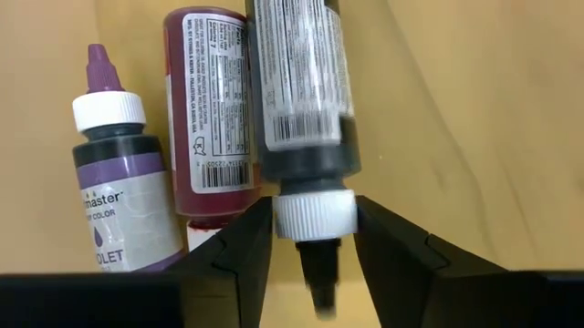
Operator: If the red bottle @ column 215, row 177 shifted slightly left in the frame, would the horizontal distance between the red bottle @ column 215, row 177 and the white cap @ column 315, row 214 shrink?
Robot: no
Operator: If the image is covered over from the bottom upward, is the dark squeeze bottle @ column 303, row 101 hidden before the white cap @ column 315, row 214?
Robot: no
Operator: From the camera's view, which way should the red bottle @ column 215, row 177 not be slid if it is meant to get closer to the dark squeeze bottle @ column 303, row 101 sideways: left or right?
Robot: left
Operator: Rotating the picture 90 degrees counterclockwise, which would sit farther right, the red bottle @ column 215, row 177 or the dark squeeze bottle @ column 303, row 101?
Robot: the red bottle
